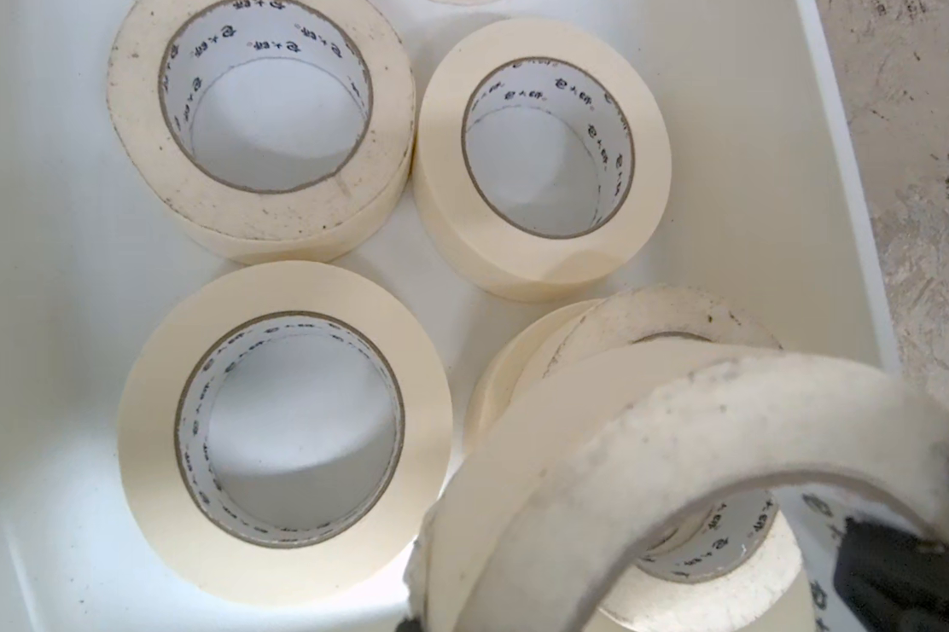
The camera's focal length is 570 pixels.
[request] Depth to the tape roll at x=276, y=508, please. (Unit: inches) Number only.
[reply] 9.3
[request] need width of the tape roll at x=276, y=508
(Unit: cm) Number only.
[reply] 11.5
